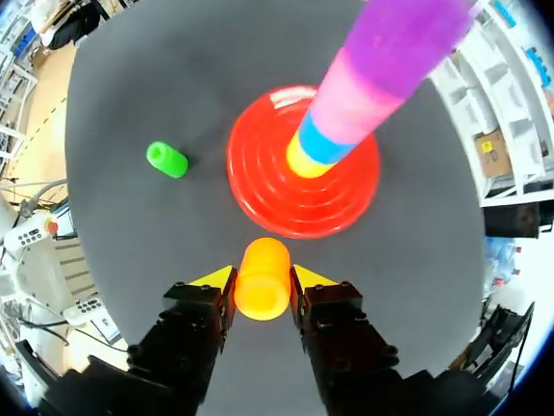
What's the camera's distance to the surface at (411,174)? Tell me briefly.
The depth is 23cm.

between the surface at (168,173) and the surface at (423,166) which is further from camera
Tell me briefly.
The surface at (423,166) is the more distant one.

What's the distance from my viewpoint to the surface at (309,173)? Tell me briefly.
The camera is 18cm from the surface at (309,173).

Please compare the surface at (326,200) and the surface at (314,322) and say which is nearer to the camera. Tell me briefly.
The surface at (314,322) sits closer.

